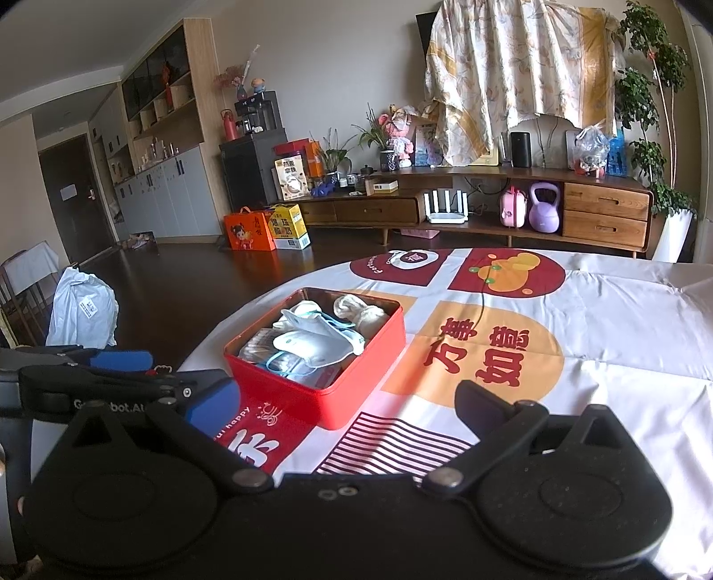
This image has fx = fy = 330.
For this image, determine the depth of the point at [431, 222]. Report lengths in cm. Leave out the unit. 192.6
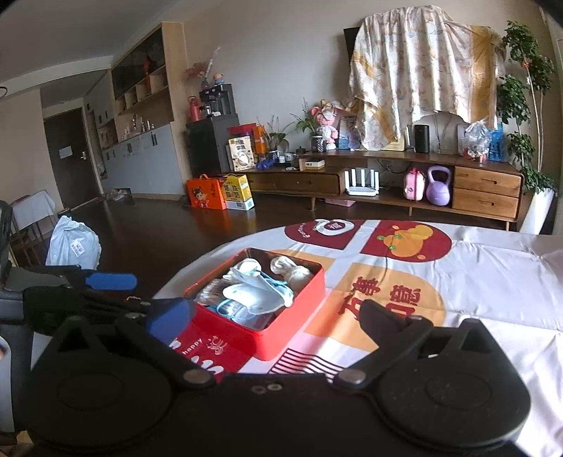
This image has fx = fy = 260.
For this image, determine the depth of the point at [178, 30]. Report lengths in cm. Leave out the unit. 225.8
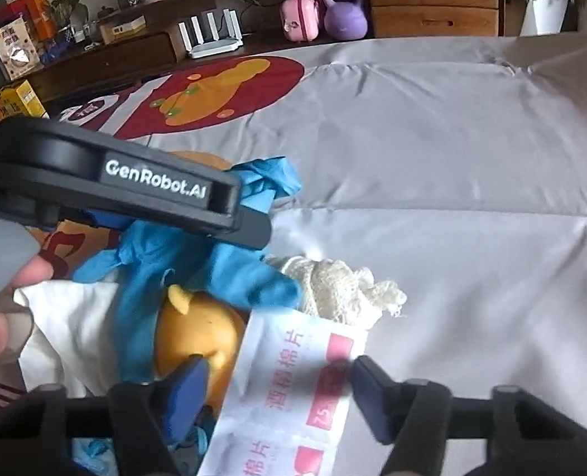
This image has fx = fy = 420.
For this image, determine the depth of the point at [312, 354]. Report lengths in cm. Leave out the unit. 13.9
